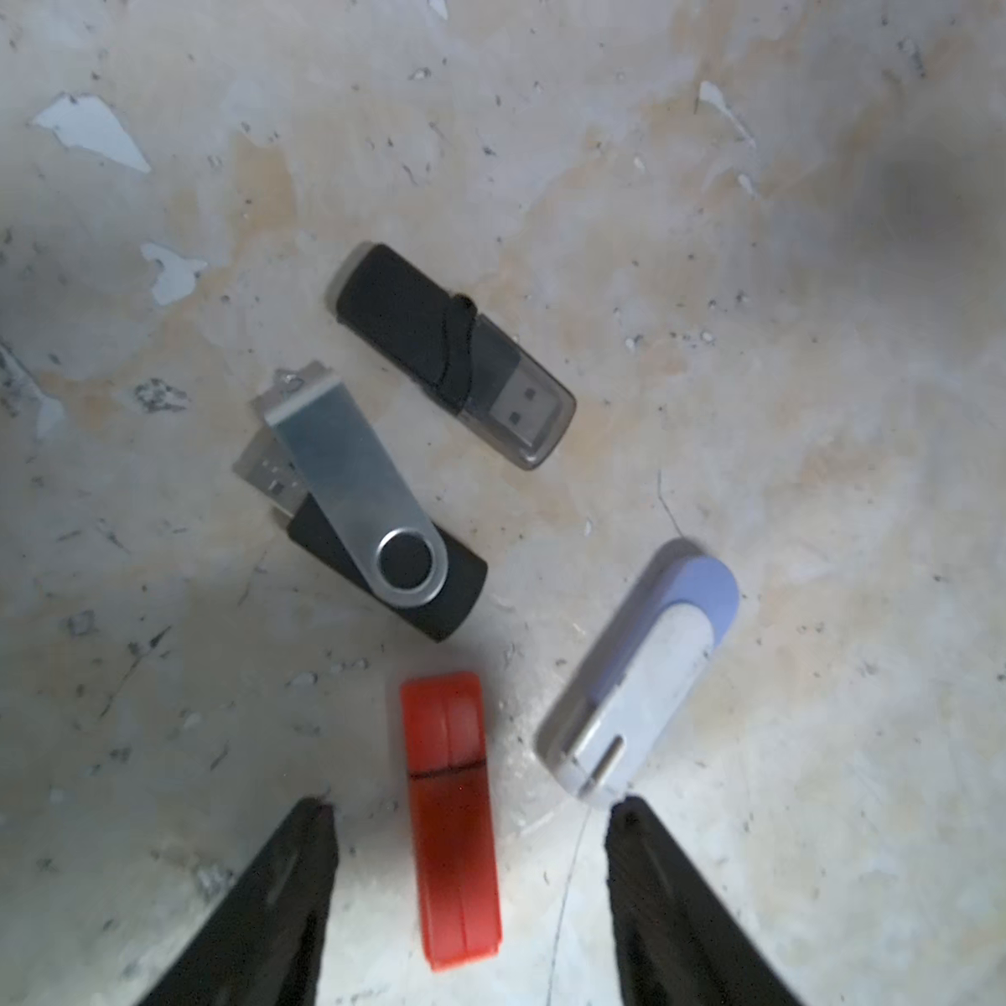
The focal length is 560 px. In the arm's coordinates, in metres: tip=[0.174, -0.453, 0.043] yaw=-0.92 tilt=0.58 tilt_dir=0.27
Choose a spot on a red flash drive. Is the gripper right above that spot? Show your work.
Red flash drive: pixel (452, 822)
Going straight down, the gripper lands at: (455, 770)
Error right in the image ≈ -0.001 m
Error up in the image ≈ -0.010 m
Image right, in the arm's axes = (cos(yaw), sin(yaw)) = (cos(-0.92), sin(-0.92)) = (0.606, -0.796)
Image up, in the arm's axes = (-sin(yaw), cos(yaw)) = (0.796, 0.606)
Move = error right × image right + error up × image up = -0.001 × (0.606, -0.796) + (-0.010) × (0.796, 0.606) = (-0.009, -0.005) m
New position = tip + move = (0.174, -0.453) + (-0.009, -0.005) = (0.165, -0.458) m
Length of the move = √((-0.009)² + (-0.005)²) = 0.010 m
Lined up (within 0.02 m)? 0.010 < 0.02, so yes
